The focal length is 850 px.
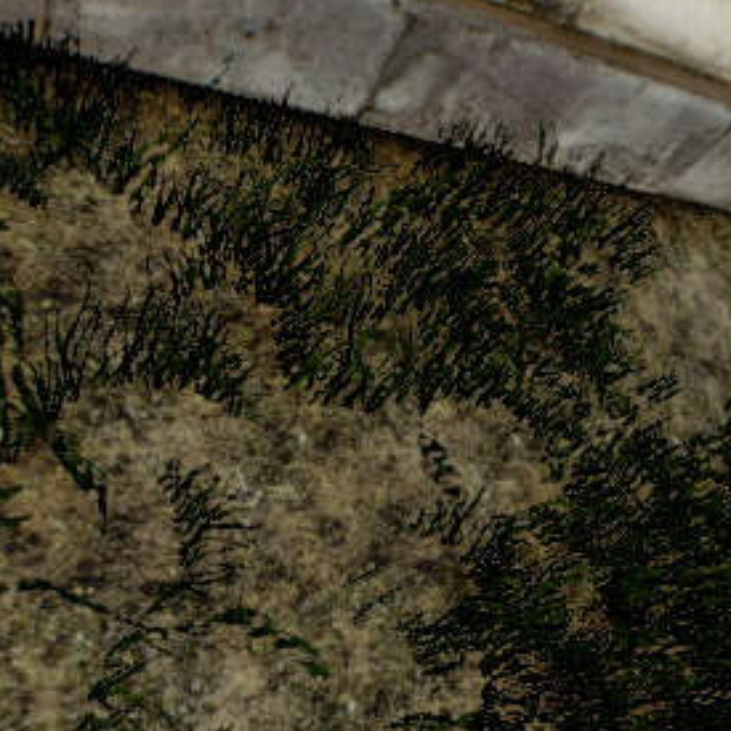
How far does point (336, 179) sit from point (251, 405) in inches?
44.0

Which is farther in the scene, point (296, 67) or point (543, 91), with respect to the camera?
point (543, 91)

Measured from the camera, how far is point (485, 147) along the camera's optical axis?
4053 mm

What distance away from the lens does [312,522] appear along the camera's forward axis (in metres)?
3.06

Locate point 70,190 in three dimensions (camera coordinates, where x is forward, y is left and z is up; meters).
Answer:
(3.32, 1.02, 0.58)

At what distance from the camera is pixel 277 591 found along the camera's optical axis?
2877 mm

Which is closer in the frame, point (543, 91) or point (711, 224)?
point (543, 91)

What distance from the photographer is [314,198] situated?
3753 mm

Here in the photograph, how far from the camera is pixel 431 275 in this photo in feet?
11.7

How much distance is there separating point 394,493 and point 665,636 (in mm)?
1274

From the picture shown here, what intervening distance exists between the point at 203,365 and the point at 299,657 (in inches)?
40.8

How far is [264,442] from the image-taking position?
3144 mm

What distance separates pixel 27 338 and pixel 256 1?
142 centimetres

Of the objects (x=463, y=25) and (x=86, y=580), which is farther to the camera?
(x=463, y=25)

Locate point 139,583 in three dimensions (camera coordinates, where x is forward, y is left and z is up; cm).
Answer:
(270, 71, -70)

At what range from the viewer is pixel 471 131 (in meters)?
4.02

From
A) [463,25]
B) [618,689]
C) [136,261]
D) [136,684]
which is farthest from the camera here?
[463,25]

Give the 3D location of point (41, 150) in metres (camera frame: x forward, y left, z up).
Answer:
(3.06, 1.02, 0.65)

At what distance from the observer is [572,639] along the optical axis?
120 inches

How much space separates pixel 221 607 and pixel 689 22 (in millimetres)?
3027

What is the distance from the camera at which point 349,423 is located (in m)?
3.34

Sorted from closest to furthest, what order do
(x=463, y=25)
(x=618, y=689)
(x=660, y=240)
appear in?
(x=618, y=689), (x=463, y=25), (x=660, y=240)

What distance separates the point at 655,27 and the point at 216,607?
9.60 ft
